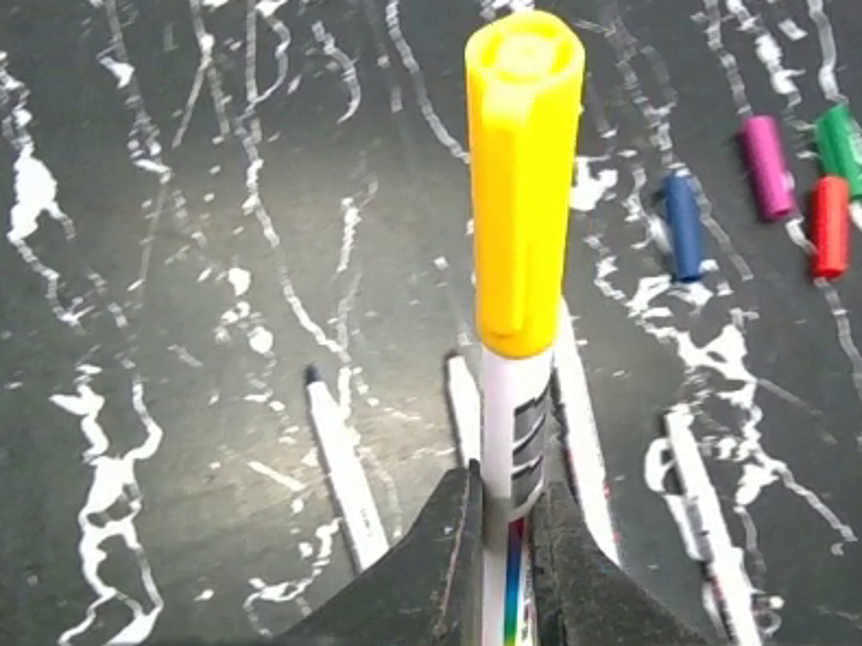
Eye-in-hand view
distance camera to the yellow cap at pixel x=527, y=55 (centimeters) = 8.7
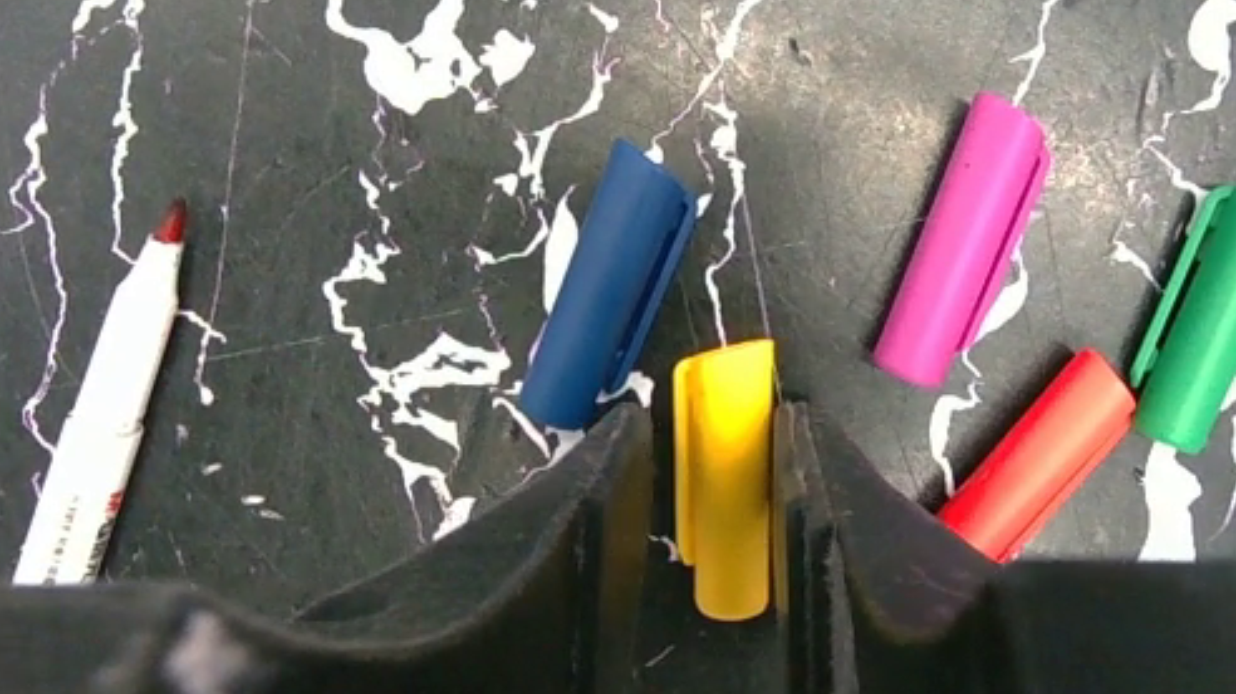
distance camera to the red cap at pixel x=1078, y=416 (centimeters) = 14.4
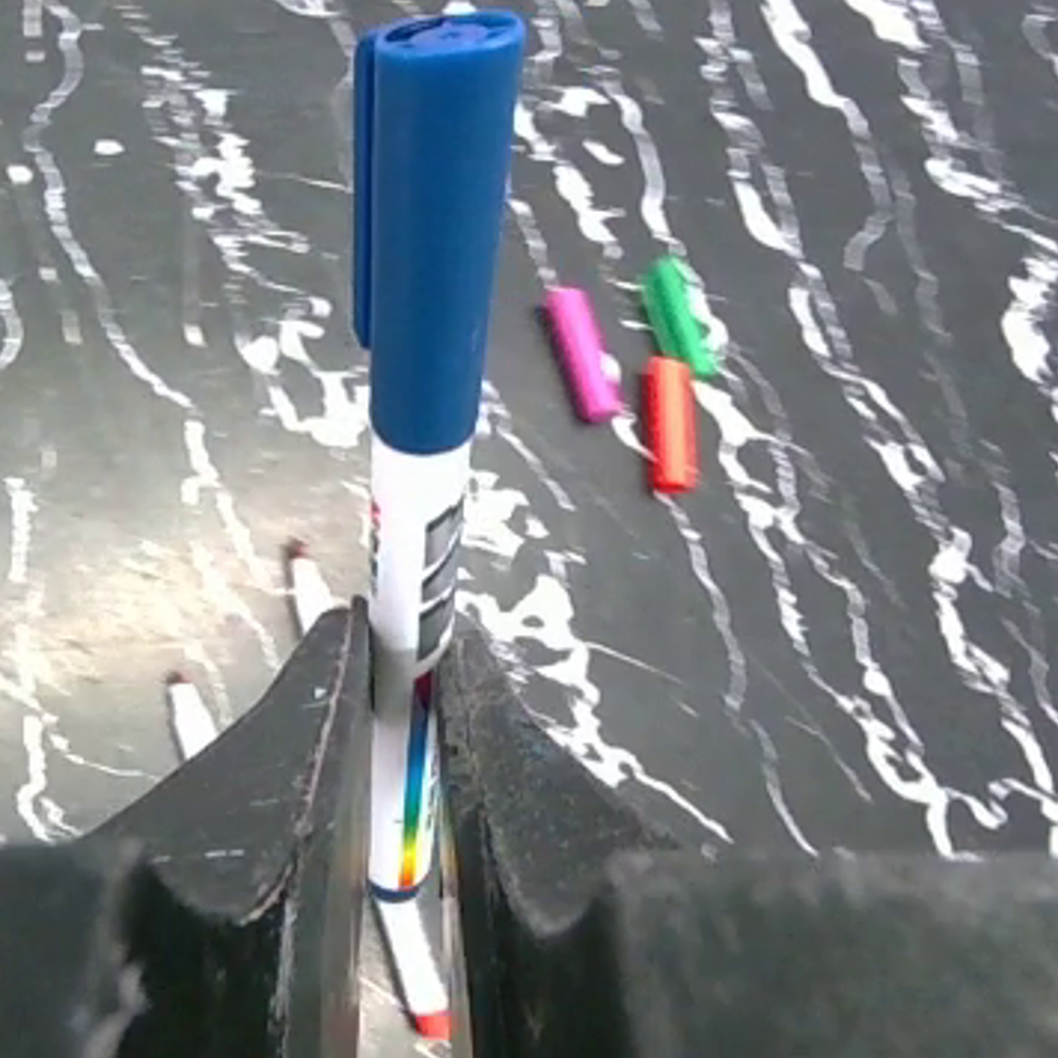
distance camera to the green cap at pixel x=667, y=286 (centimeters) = 38.3
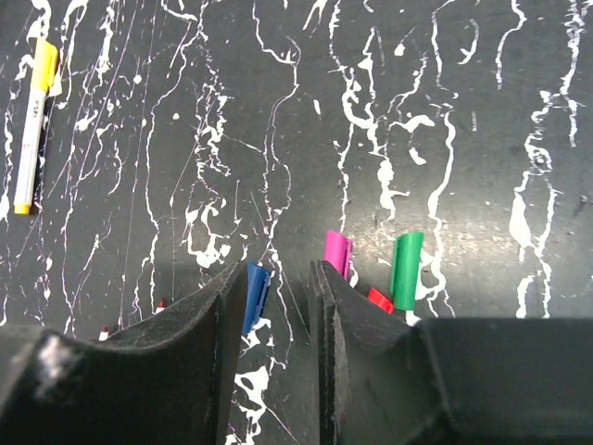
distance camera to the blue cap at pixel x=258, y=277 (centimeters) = 21.5
